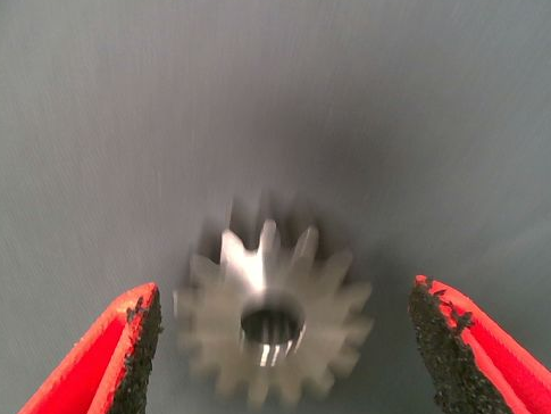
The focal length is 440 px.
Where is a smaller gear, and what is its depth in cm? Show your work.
Pixel: (269, 317)
Edges: (179, 319), (362, 307)
Apparent size = √((362 - 179)² + (319 - 307)²) = 183 px
Actual size ≈ 5.5 cm
Depth = focal length × actual size / apparent size = 440 × 5.5 / 183 = 13.2 cm
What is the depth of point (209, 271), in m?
0.122
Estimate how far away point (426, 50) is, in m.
0.114
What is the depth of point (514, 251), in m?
0.125
